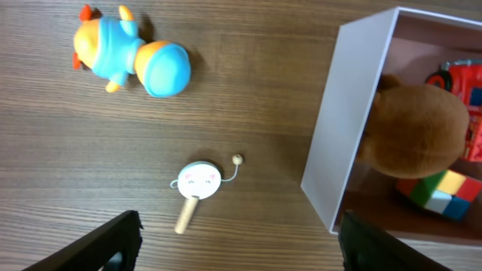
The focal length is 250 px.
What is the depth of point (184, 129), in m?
0.282
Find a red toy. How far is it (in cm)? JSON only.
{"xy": [457, 77], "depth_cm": 24.3}
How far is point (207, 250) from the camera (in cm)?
33.1
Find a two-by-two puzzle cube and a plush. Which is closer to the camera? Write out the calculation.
Two-by-two puzzle cube: at (444, 192), depth ≈ 26.4 cm
Plush: at (412, 144), depth ≈ 21.3 cm
Comparison: 21.3 < 26.4
Closer to the camera: plush
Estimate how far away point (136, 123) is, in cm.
27.7
